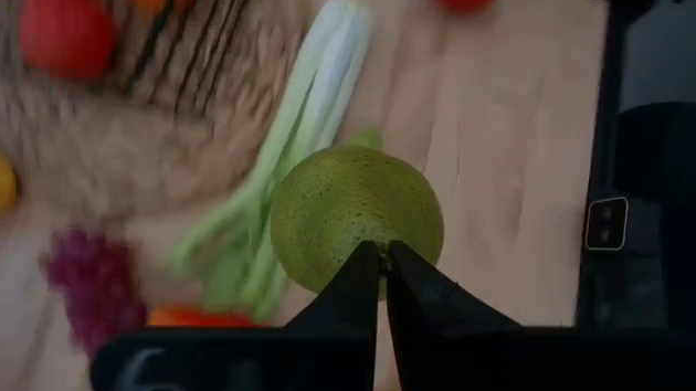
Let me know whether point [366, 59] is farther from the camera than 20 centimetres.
Yes.
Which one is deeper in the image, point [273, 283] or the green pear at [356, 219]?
Probably point [273, 283].
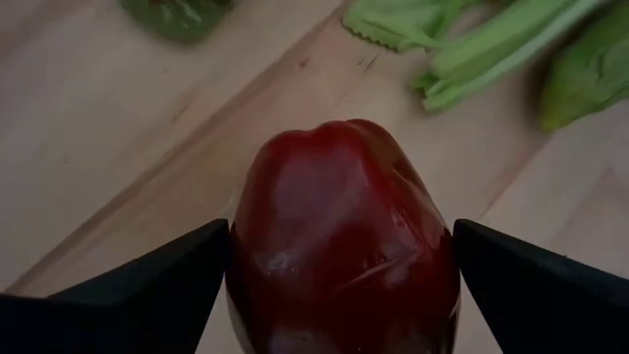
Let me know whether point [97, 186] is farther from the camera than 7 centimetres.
Yes.
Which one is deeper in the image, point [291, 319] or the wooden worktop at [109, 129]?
Probably the wooden worktop at [109, 129].
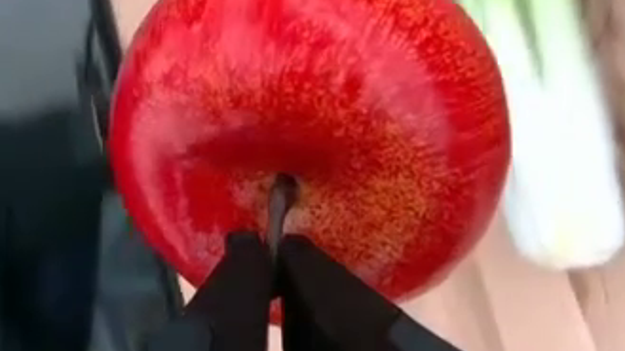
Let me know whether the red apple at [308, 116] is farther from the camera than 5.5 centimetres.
Yes.
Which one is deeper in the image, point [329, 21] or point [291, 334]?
Probably point [329, 21].
